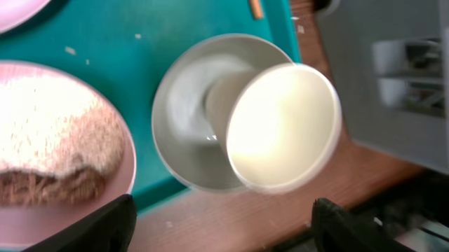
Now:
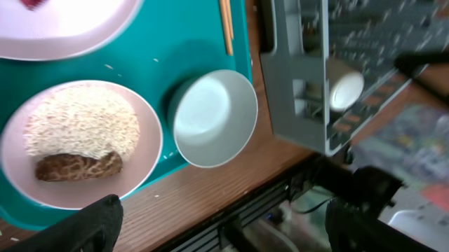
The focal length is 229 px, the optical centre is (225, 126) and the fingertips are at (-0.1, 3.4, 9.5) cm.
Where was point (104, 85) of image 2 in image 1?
[61, 76]
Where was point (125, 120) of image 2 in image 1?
[101, 123]
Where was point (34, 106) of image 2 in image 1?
out of view
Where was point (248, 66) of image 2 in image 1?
[291, 32]
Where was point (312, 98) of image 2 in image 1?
[420, 75]
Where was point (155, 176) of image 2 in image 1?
[158, 199]
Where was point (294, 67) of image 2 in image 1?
[374, 20]
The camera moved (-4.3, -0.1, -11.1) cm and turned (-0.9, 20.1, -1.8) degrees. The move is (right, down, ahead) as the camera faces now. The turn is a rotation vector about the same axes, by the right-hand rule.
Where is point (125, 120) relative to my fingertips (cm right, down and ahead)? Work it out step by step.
Same point in image 1: (101, 123)
Lens distortion: small
Corrected for the turn = (101, 123) rotated by (0.9, -20.1, 1.8) degrees = (-34, 111)
Shift in x = -34 - 125 = -159 px
Pixels from centre = -34 - 225 = -259 px
Depth = (focal length · move right - pixels from centre · move ahead) / shift = (229 · (-4.3) - (-259) · (-11.1)) / (-159) = (-984.7 - 2874.9) / (-159) = -3859.6 / (-159) = 24.3 cm
Right of the camera = (x - centre x) · depth / focal length = (125 - 225) · 24.3 / 229 = -10.6 cm
Down from the camera = (y - centre y) · depth / focal length = (120 - 126) · 24.3 / 229 = -0.6 cm
Offset = (right, down, depth) - fingertips = (-10.6, -0.6, 24.3) - (-0.1, 3.4, 9.5) = (-10.5, -4.0, 14.8) cm
Between the fingers? no
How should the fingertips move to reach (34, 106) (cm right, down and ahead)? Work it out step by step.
Same point in image 1: out of view, so can't triangulate
Estimated depth ≈ 18.4 cm
Right of the camera ≈ -15.6 cm
Down from the camera ≈ -1.6 cm
Offset = (right, down, depth) - fingertips = (-15.6, -1.6, 18.4) - (-0.1, 3.4, 9.5) = (-15.5, -5.0, 8.9) cm
Between the fingers? no
